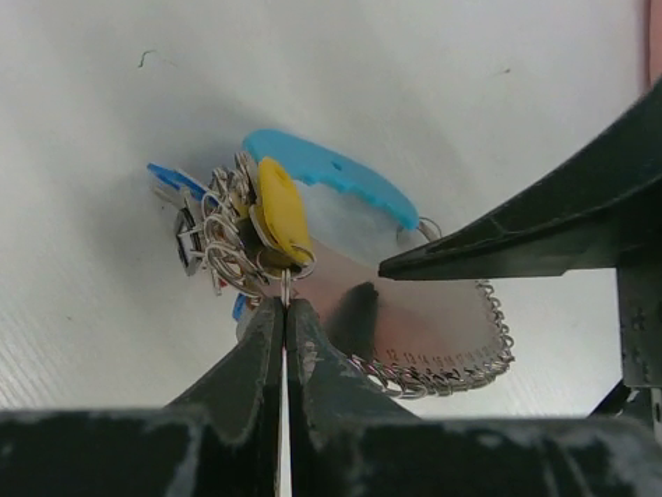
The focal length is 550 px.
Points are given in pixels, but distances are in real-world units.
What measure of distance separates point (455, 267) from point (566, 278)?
19.3 centimetres

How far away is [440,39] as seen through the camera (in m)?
0.31

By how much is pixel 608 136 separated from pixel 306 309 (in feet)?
0.27

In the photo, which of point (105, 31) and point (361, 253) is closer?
point (105, 31)

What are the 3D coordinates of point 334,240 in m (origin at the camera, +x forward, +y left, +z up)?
(0.276, -0.001, 0.004)

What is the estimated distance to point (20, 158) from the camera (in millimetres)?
216

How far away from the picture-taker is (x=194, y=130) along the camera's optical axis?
0.813 feet

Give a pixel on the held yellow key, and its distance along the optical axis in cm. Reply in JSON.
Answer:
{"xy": [282, 215], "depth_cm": 17.2}

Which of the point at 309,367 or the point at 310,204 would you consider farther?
the point at 310,204

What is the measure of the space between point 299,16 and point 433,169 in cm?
10.8

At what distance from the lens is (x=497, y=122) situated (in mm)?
323

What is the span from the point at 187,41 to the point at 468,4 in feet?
0.55

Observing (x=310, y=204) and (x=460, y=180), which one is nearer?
(x=310, y=204)

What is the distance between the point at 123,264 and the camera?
23.3cm

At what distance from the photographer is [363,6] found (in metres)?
0.29

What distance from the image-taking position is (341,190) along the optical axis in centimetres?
27.3

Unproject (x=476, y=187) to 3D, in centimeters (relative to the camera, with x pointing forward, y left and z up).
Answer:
(31.6, -8.3, 3.5)

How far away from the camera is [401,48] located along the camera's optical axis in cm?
29.7
